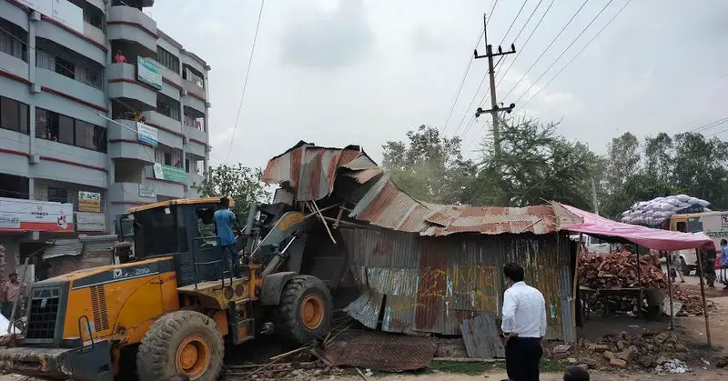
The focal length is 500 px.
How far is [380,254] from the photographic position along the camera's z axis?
10.8 m

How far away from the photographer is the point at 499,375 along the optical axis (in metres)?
7.98

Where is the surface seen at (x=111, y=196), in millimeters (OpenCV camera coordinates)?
(-15123, 381, 29781)

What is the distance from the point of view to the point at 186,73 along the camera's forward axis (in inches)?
1554

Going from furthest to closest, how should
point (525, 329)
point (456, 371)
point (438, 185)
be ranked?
point (438, 185), point (456, 371), point (525, 329)

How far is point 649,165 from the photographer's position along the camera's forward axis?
5150 cm

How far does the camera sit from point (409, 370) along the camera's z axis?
838cm

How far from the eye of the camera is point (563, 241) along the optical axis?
32.1 ft

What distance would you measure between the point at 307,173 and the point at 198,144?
31.1m

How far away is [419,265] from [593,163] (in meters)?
13.8

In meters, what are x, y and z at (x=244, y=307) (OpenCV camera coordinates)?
(-2.14, 2.10, 8.91)

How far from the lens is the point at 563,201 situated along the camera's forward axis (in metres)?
20.7

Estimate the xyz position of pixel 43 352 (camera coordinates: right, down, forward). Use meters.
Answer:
(-4.16, 2.10, 6.45)

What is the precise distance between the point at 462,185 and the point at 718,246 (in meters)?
11.2

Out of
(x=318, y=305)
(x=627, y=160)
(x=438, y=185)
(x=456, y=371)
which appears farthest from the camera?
(x=627, y=160)

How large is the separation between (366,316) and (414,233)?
200 centimetres

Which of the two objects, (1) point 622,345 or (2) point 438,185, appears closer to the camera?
(1) point 622,345

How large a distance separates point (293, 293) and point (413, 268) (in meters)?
2.61

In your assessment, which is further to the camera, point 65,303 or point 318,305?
point 318,305

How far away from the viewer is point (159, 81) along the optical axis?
109 feet

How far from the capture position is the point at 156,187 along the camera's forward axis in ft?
111

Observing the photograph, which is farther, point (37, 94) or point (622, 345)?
point (37, 94)

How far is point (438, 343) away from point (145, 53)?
3075cm
